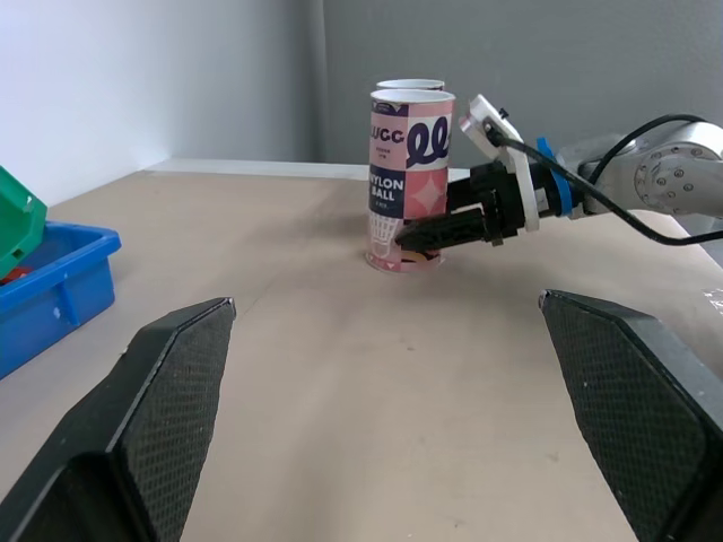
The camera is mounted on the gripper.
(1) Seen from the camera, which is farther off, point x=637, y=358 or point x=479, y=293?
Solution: point x=479, y=293
